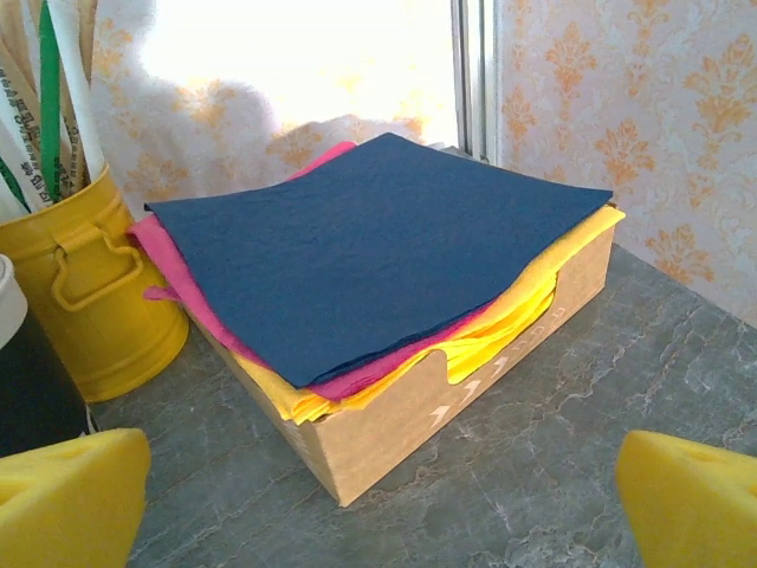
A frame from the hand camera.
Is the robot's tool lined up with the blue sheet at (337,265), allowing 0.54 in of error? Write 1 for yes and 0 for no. 0
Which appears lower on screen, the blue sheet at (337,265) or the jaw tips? the jaw tips
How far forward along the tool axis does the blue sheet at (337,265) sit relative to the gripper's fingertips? 13.7 cm
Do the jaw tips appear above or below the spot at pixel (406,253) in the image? below
